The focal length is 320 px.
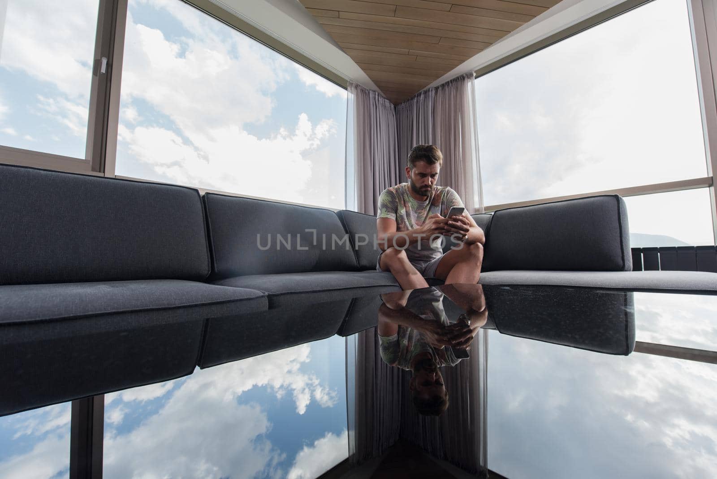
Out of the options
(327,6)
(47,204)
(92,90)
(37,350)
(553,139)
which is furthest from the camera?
(553,139)

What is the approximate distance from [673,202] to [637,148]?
50cm

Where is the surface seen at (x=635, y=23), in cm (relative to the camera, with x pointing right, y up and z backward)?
(227, 177, -262)

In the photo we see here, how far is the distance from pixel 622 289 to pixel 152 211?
1.72 metres

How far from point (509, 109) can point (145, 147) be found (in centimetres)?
332

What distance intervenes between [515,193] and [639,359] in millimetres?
3255

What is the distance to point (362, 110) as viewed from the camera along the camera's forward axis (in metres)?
3.67

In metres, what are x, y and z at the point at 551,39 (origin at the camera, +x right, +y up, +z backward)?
(1.82, 1.88, -3.01)

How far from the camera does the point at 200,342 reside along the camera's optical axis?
0.34m

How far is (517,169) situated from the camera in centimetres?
321

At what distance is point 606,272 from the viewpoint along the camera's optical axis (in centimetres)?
139

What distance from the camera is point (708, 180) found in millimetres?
2223

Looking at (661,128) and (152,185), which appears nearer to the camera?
(152,185)

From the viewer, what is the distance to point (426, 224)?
1.50 metres

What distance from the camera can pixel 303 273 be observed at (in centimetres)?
158

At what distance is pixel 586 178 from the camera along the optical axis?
2.78 meters

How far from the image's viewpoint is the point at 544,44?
306 cm

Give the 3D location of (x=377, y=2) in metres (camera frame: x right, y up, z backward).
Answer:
(0.15, 1.80, -2.43)

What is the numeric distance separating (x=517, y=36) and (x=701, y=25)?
1.24 meters

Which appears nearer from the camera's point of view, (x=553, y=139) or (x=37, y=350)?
(x=37, y=350)

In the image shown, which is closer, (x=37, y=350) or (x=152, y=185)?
(x=37, y=350)

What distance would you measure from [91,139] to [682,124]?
4104 mm

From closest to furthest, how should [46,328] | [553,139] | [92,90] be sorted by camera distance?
[46,328] < [92,90] < [553,139]
